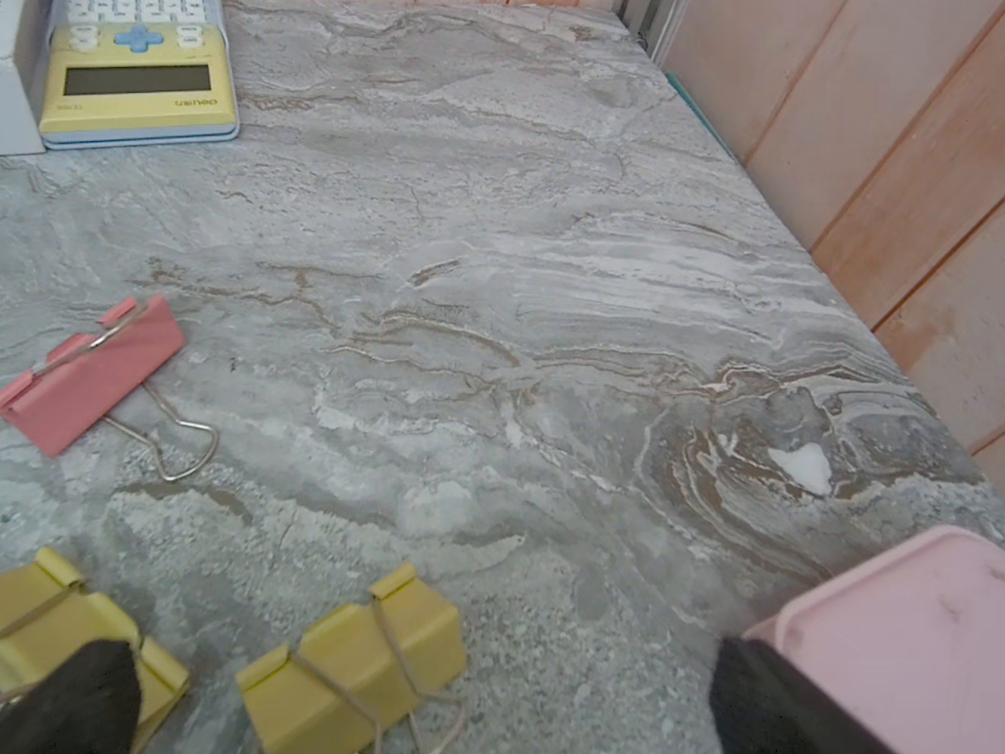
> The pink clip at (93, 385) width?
2.3 centimetres
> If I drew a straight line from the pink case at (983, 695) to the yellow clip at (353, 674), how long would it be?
15.2 centimetres
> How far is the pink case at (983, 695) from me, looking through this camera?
15.3 centimetres
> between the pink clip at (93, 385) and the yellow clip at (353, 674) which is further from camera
The pink clip
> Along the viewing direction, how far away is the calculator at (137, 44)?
29.9 centimetres
